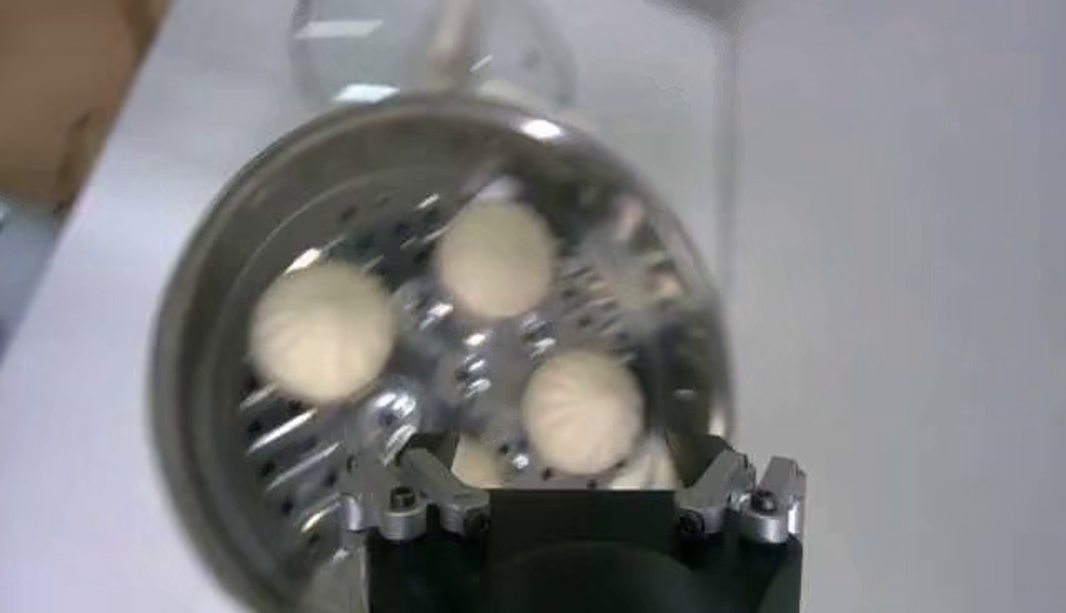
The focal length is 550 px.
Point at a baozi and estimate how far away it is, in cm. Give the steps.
Location: (495, 259)
Edge pixels: (455, 216), (539, 300)
Apparent size = sqrt((539 - 455)^2 + (300 - 216)^2) = 119 px
Real size ≈ 7.4 cm
Distance from the camera = focal length * real size / apparent size = 550 * 7.4 / 119 = 34.2 cm
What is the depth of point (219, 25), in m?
0.503
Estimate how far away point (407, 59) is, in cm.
55.7
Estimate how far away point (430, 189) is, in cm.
36.7
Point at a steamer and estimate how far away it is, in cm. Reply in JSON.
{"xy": [209, 335], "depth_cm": 27.1}
